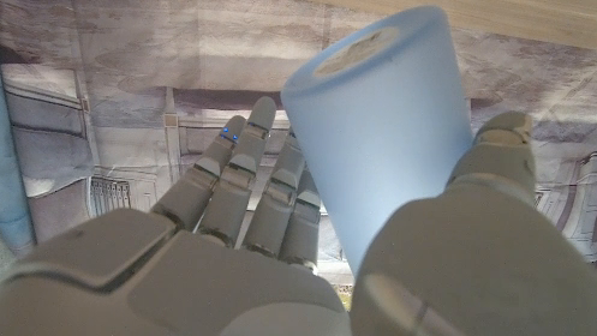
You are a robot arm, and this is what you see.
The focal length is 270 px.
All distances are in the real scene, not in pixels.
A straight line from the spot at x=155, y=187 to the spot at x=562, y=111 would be 906 millimeters long.
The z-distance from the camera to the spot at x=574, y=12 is 433 millimeters.
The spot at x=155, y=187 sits 553 millimeters from the camera.
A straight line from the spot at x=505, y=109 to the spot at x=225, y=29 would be 596 millimeters long.
